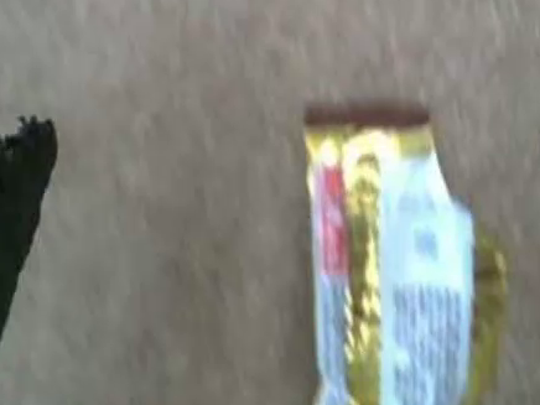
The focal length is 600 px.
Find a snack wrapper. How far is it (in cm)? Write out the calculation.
Location: (396, 317)
Edge pixels: (315, 317), (496, 328)
Apparent span = √((496 - 315)² + (328 - 317)²) = 181 px
Real span ≈ 7.3 cm
Distance = focal length × real span / apparent span = 600 × 7.3 / 181 = 24.2 cm
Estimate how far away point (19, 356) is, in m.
0.296
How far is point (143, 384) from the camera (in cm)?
27.6
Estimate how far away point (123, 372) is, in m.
0.280
